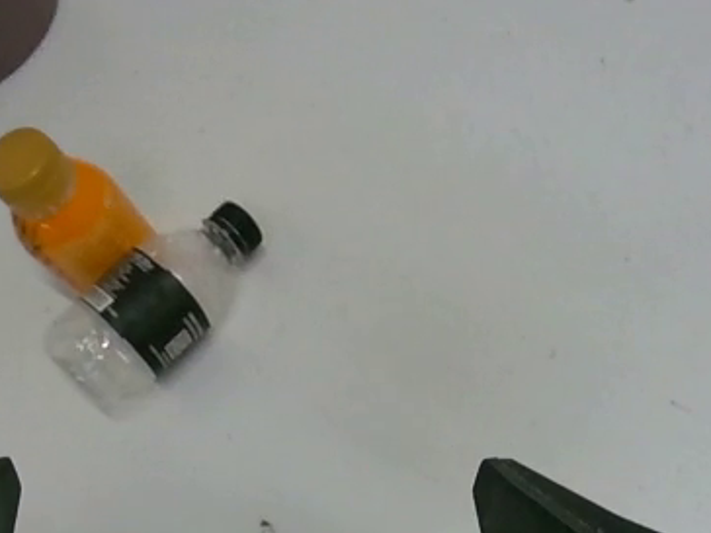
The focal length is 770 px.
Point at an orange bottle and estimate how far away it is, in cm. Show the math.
Location: (77, 223)
Edge pixels: (4, 137), (113, 265)
Apparent span = √((113 - 4)² + (265 - 137)²) = 168 px
Real span ≈ 8.7 cm
Distance from the camera = focal length × real span / apparent span = 770 × 8.7 / 168 = 39.9 cm
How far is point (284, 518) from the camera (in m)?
0.392
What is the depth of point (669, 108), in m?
0.411
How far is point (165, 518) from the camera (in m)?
0.412
